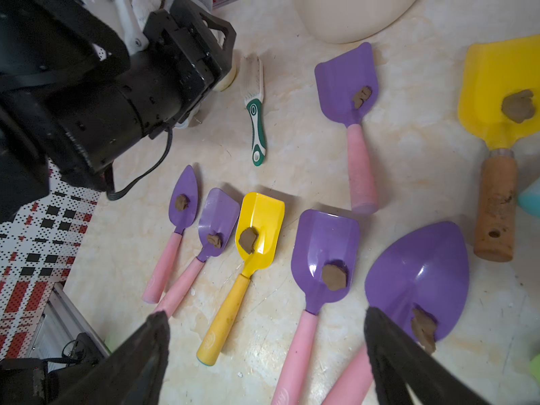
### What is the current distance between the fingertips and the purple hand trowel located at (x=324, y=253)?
About 6.8 inches straight-line.

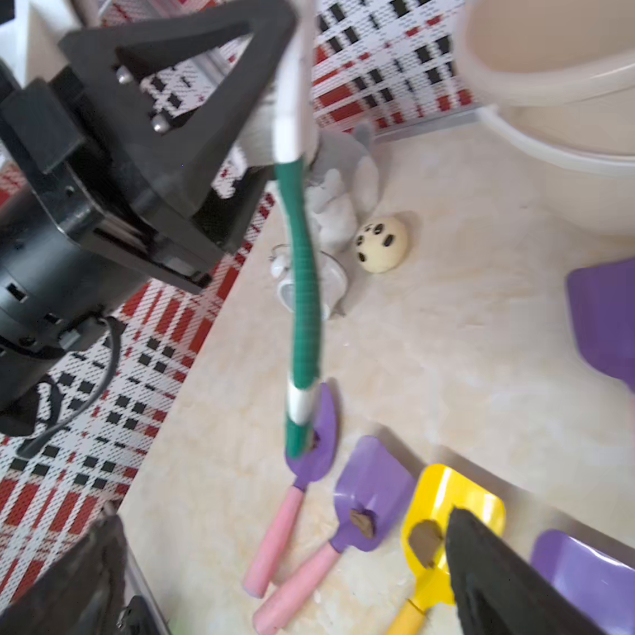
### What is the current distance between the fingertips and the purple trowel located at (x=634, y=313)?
About 12.9 inches straight-line.

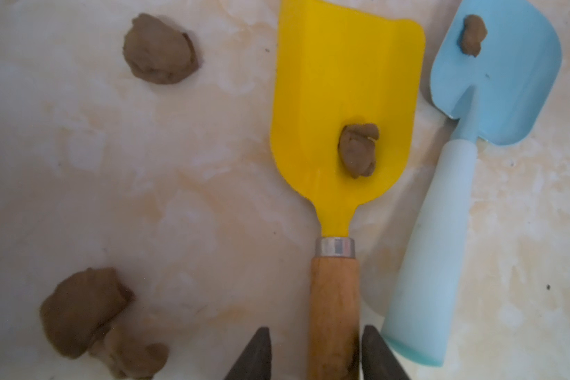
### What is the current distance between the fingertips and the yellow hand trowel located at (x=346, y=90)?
About 4.1 inches straight-line.

